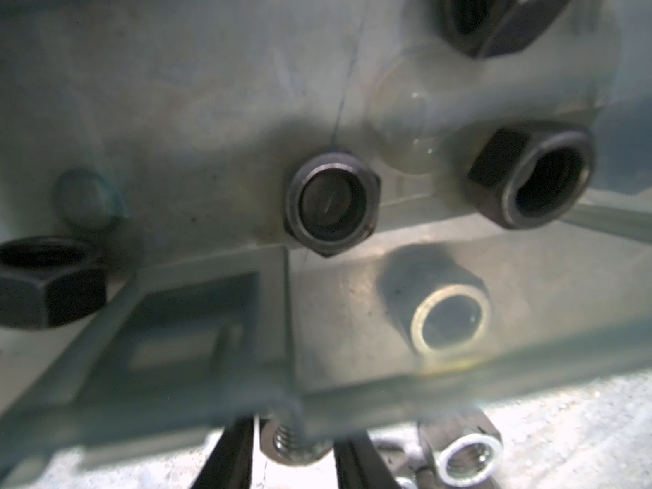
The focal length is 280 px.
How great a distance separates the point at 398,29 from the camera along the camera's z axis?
6.6cm

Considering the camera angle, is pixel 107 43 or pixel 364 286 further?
pixel 364 286

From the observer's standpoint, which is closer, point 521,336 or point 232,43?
point 232,43

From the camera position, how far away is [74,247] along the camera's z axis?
5.7 centimetres

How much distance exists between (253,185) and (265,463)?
96mm

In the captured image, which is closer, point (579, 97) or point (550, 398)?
point (579, 97)

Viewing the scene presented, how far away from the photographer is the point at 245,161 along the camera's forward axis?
67mm

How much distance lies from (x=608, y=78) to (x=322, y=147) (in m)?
0.069

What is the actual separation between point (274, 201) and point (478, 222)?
5.7 centimetres

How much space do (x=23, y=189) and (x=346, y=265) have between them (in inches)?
3.24

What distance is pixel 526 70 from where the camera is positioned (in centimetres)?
7.3

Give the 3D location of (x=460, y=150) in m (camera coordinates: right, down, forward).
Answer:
(0.033, -0.022, 0.076)

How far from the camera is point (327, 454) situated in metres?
0.104

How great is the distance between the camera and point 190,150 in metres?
0.064

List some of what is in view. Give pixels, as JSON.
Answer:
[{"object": "short silver screw", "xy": [291, 444]}]

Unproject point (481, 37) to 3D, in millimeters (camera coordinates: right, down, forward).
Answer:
(29, -36, 57)

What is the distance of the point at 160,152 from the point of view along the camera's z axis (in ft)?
0.205

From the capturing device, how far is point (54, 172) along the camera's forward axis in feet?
0.192
